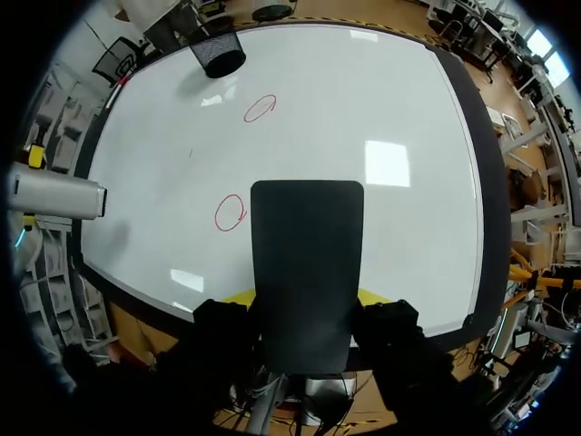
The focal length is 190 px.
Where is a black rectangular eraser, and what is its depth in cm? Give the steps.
Pixel: (307, 245)
Edge pixels: (254, 277), (359, 277)
Span in the image = 359 - 254 = 105 px
True span: about 4.9 cm
Depth = focal length * true span / span in the image = 190 * 4.9 / 105 = 8.9 cm
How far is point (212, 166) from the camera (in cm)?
23.1
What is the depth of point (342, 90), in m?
0.23
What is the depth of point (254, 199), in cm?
8.2
